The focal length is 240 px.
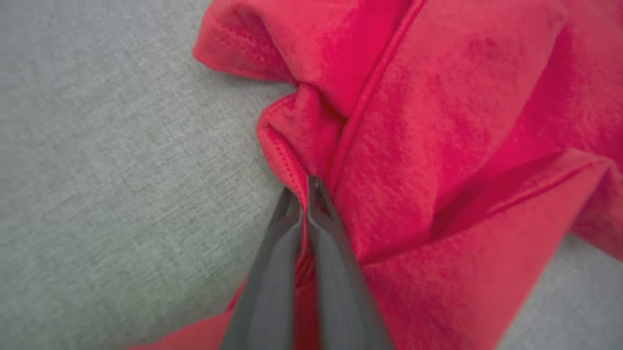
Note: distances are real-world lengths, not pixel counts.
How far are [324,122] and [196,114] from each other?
52mm

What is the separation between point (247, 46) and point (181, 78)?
3.4cm

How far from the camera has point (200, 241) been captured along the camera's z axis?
8.6 cm

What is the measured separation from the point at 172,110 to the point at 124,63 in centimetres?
3.2

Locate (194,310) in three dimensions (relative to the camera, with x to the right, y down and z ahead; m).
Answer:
(-0.041, 0.049, 0.082)

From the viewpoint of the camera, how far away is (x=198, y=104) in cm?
9.6

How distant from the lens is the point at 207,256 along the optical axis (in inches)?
3.36

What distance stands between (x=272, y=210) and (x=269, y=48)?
0.06 meters

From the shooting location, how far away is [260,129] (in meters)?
0.09

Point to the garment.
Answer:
(438, 146)

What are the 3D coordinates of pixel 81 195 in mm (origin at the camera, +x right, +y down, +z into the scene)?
(-86, 10, 86)

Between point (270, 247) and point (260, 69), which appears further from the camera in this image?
point (260, 69)

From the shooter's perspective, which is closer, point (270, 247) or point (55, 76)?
point (270, 247)

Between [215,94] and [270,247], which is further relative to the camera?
[215,94]

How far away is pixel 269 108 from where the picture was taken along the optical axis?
95 millimetres

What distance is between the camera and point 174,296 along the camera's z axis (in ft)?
0.27

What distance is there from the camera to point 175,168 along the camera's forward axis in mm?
90

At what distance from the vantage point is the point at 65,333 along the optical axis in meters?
0.08
